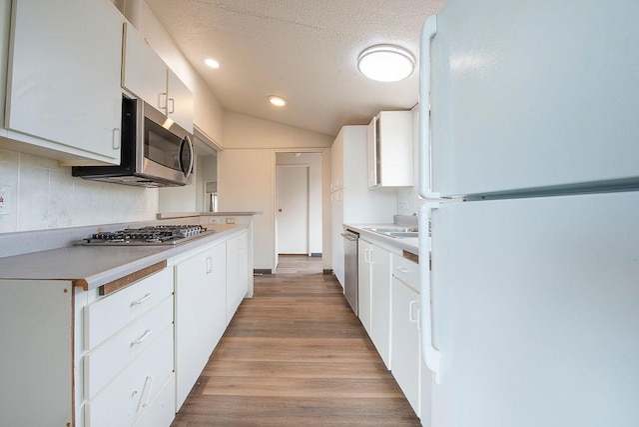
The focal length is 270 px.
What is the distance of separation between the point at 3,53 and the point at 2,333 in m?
0.81

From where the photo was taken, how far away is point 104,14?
1180mm

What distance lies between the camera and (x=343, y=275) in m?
3.12

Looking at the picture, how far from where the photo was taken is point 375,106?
3.02m

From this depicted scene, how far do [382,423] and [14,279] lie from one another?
153cm

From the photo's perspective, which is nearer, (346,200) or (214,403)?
(214,403)

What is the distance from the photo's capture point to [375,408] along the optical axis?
1405 mm

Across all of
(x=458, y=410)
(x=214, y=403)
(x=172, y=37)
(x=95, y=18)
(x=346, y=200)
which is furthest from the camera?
(x=346, y=200)

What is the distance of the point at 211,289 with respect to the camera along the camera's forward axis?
1.75 m

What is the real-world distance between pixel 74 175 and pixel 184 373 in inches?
45.2

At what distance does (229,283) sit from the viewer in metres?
2.23

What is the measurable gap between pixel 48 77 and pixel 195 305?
1141 mm

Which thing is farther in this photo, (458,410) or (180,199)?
(180,199)

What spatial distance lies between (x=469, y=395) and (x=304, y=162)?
18.7 feet

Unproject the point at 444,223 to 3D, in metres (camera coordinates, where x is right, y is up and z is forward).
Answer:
(0.33, -0.03, 0.70)

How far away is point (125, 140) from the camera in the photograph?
138cm

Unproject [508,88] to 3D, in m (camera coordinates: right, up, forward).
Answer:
(0.36, 0.24, 0.50)

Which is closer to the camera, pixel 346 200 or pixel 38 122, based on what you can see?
pixel 38 122

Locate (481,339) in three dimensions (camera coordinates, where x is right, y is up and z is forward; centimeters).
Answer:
(35, -27, 57)

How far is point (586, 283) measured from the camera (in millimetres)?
370

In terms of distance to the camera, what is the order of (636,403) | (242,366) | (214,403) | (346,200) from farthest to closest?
(346,200) → (242,366) → (214,403) → (636,403)

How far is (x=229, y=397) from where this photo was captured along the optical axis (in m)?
1.47

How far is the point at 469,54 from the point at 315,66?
6.83 ft
